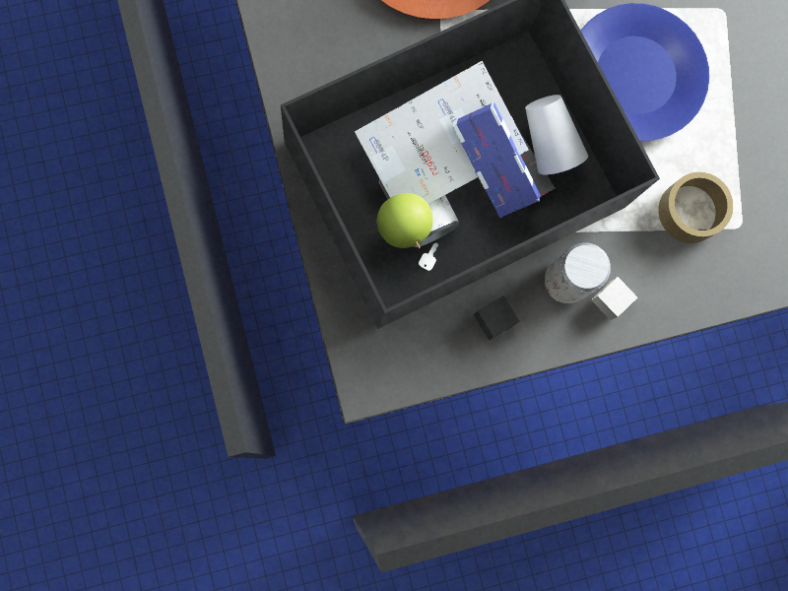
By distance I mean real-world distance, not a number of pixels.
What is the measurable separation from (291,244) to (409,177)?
72.9 cm

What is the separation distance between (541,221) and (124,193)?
94.3 cm

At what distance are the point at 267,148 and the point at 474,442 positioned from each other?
27.77 inches

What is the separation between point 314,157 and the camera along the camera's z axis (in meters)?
1.611

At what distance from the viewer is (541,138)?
1.523 meters

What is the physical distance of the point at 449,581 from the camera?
84.04 inches

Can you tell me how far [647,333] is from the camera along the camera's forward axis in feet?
5.282

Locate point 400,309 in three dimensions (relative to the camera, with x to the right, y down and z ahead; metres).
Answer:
(0.008, 0.019, 1.468)

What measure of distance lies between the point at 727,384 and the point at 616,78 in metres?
0.822

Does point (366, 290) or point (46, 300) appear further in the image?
point (46, 300)

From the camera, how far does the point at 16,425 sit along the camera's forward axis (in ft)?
6.967

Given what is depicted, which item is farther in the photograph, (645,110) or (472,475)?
(472,475)

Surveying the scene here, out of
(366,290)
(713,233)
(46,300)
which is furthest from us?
(46,300)

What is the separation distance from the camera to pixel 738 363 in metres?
2.233

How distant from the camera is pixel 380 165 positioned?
151.7cm

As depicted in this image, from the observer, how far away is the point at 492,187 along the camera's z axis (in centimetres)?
150.5

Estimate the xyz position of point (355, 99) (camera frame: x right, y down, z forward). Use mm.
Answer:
(-54, -271, 1569)
